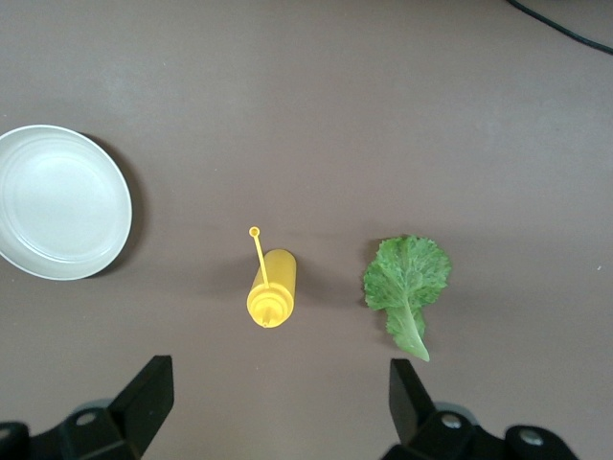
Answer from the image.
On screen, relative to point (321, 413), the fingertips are higher.
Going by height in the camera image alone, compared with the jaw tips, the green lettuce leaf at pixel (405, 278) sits higher.
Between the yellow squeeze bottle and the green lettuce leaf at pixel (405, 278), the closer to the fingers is the yellow squeeze bottle.
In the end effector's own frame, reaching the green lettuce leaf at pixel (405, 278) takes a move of 14.4 cm right, 4.2 cm down and 33.2 cm forward.
